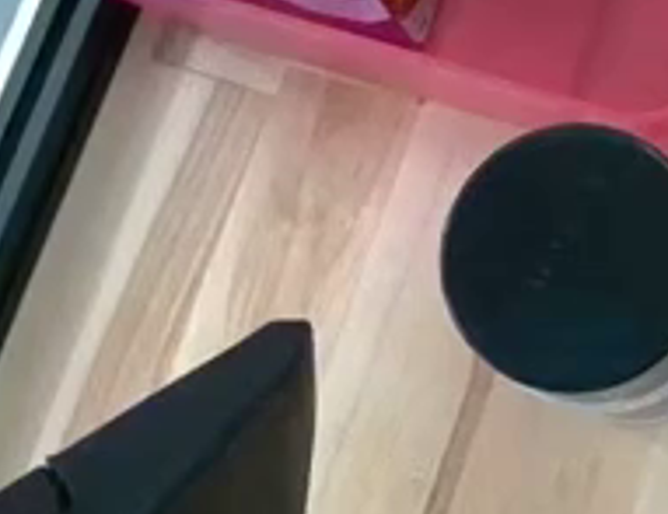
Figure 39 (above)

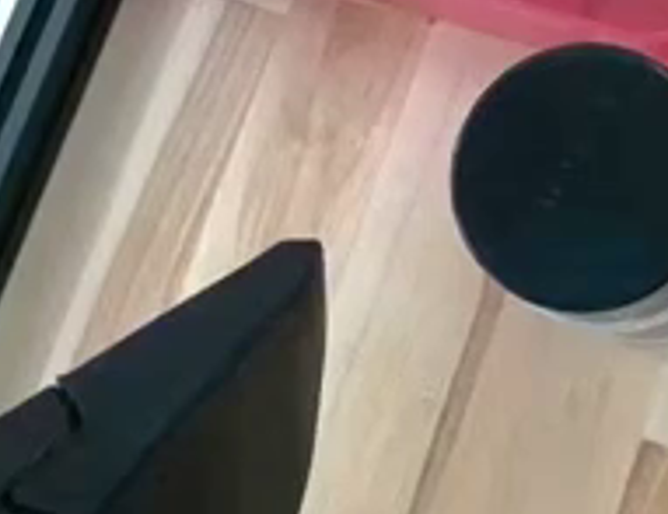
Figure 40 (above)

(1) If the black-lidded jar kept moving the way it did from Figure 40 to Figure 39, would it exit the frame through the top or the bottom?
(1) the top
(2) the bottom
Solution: (2)
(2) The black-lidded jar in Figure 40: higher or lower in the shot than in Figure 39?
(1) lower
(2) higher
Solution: (2)
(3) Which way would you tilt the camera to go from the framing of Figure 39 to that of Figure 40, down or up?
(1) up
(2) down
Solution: (2)
